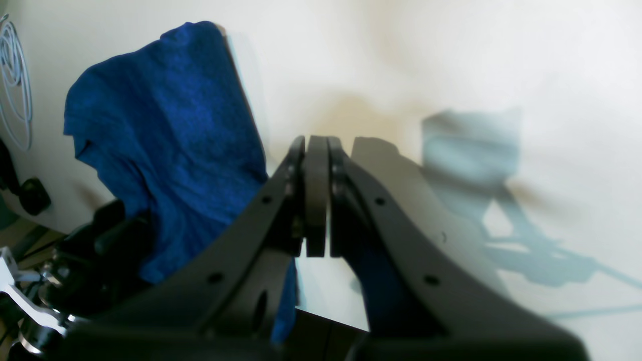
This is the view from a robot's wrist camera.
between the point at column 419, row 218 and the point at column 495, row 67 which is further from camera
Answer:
the point at column 419, row 218
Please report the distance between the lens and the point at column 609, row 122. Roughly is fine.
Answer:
11 centimeters
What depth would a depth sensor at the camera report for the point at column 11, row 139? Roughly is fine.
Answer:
50 centimeters
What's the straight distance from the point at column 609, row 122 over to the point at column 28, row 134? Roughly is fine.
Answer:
68 centimeters
